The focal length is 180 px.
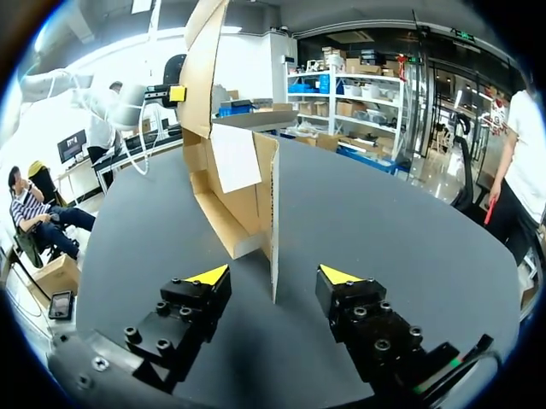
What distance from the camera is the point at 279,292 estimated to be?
0.163 m

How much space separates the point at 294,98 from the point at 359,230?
362.9cm

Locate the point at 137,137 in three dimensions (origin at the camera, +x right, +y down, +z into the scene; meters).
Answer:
(-1.097, -0.544, 1.069)

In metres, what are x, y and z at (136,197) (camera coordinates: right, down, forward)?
(-0.326, -0.017, 0.338)

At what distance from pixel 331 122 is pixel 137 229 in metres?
2.970

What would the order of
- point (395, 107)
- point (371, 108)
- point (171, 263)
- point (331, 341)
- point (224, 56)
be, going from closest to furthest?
point (331, 341) → point (171, 263) → point (395, 107) → point (371, 108) → point (224, 56)

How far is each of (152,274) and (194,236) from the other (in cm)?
8.3

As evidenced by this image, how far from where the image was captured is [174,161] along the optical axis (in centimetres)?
53.9

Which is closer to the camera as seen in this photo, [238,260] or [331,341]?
[331,341]

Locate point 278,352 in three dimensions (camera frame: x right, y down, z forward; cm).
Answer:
(0.4, 12.1, 11.0)

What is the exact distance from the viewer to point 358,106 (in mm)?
2177

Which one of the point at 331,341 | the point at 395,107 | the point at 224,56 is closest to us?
the point at 331,341

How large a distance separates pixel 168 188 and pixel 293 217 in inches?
11.67

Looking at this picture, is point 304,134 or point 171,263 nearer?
point 171,263

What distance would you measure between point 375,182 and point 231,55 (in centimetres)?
358.3

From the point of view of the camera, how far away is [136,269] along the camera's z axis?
0.175 m

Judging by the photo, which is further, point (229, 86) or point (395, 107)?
point (229, 86)

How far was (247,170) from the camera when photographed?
5.83 inches

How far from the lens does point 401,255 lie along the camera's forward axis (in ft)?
0.606

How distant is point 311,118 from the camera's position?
3090mm

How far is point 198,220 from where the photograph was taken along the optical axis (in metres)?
0.264

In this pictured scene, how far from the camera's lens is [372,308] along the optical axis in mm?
62

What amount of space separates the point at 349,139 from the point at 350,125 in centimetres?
38.7
